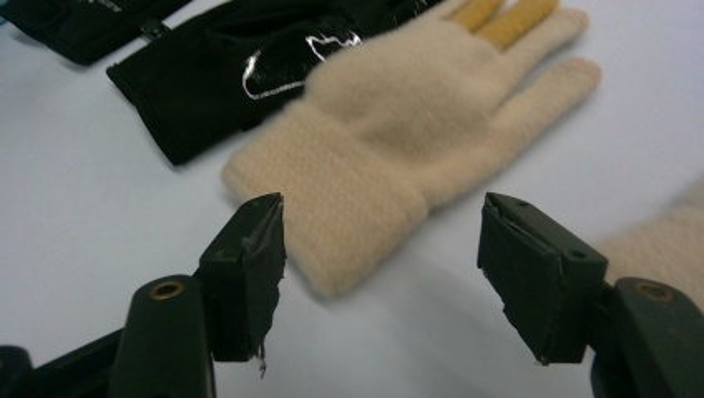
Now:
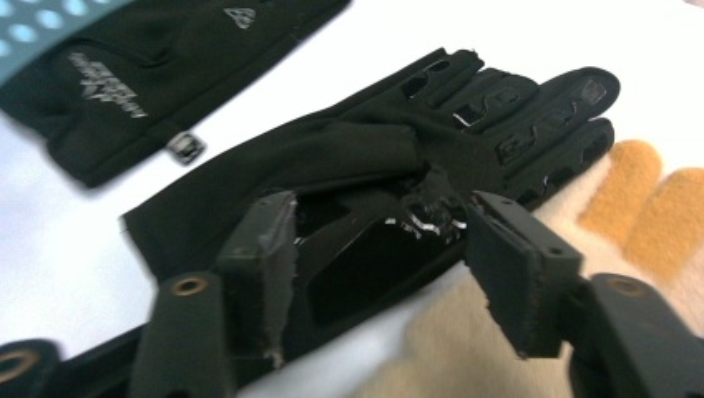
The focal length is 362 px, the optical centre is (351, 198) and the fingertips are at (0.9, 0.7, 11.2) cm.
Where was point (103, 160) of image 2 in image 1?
[92, 39]
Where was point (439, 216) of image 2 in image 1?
[339, 30]
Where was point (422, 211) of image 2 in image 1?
[327, 30]
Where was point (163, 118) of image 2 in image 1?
[138, 12]
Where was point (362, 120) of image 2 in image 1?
out of view
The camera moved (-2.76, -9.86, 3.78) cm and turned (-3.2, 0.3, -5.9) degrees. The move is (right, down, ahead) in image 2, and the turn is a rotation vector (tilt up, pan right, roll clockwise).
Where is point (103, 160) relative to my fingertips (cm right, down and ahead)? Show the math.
Match in image 1: (92, 39)
Lens distortion: small
Without the rotation = (92, 39) rotated by (3.2, -0.3, 5.9) degrees = (101, -13)
Parallax in y = -13 - 160 = -173 px
Pixels from centre = -13 - 198 = -211 px
Depth = (focal length × move down - pixels from centre × move ahead) / parallax = (362 × (-9.86) - (-211) × 3.78) / (-173) = (-3569.32 - (-797.58)) / (-173) = -2771.74 / (-173) = 16.0 cm
Right of the camera = (x - centre x) × depth / focal length = (103 - 351) × 16.0 / 362 = -11.0 cm
Down from the camera = (y - centre y) × depth / focal length = (160 - 198) × 16.0 / 362 = -1.7 cm
From the fingertips = (right, down, depth) - fingertips = (-11.0, -1.7, 16.0) - (0.9, 0.7, 11.2) = (-11.9, -2.4, 4.8) cm
Between the fingers? no
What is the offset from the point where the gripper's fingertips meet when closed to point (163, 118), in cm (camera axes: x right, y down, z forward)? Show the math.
Match in image 1: (138, 12)
Lens distortion: small
Without the rotation = (138, 12) rotated by (3.2, -0.3, 5.9) degrees = (150, -37)
Parallax in y = -37 - 118 = -155 px
Pixels from centre = -37 - 198 = -235 px
Depth = (focal length × move down - pixels from centre × move ahead) / parallax = (362 × (-9.86) - (-235) × 3.78) / (-155) = (-3569.32 - (-888.3)) / (-155) = -2681.02 / (-155) = 17.3 cm
Right of the camera = (x - centre x) × depth / focal length = (163 - 351) × 17.3 / 362 = -9.0 cm
Down from the camera = (y - centre y) × depth / focal length = (118 - 198) × 17.3 / 362 = -3.8 cm
From the fingertips = (right, down, depth) - fingertips = (-9.0, -3.8, 17.3) - (0.9, 0.7, 11.2) = (-9.9, -4.5, 6.1) cm
Between the fingers? no
